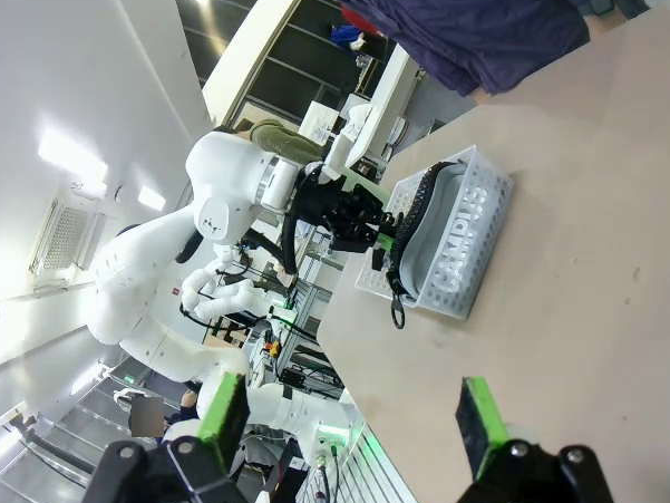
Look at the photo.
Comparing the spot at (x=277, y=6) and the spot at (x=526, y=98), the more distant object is the spot at (x=277, y=6).
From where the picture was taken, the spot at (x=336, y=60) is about 5.54 metres away.
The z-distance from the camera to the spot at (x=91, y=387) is 3.65 metres.
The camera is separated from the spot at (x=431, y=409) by 0.45 metres.
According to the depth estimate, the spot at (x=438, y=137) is 0.85 metres from the camera.
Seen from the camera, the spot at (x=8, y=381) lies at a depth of 2.12 metres.
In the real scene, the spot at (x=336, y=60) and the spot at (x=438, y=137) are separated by 5.36 metres, point to point.
